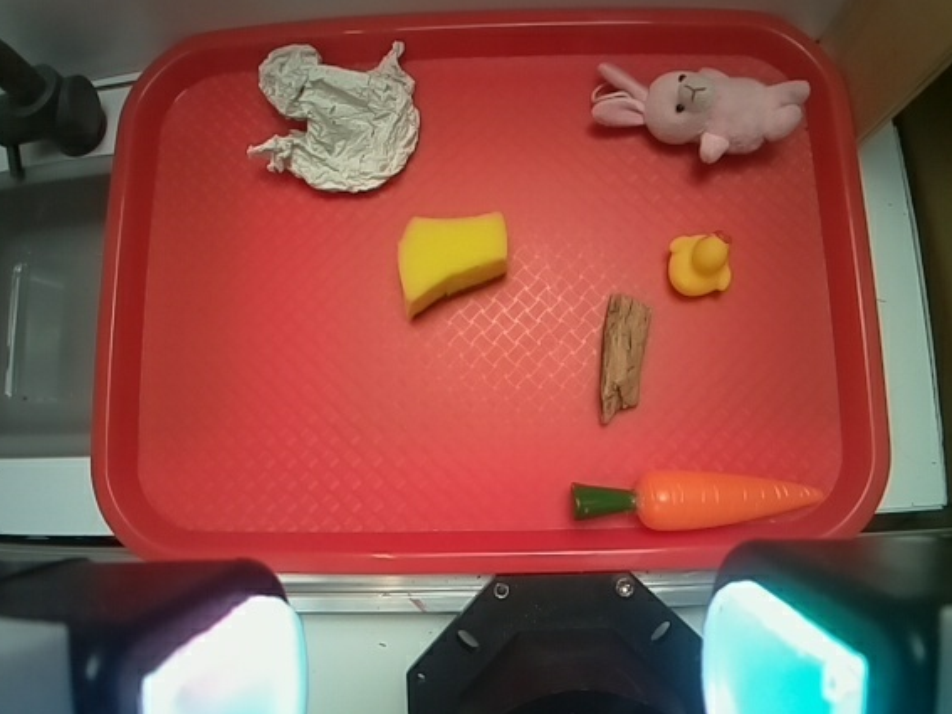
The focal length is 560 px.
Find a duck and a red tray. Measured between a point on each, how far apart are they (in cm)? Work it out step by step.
Duck: pixel (697, 266), depth ≈ 28.2 cm
Red tray: pixel (481, 503), depth ≈ 28.6 cm
Difference across the image ≈ 16.5 cm
Depth difference = 28.6 − 28.2 = 0.4 cm
Total distance = √(difference across the image² + depth difference²) = √(16.5² + 0.4²) = 16.5 cm
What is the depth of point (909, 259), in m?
0.303
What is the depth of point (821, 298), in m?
0.295
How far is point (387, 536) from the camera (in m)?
0.283
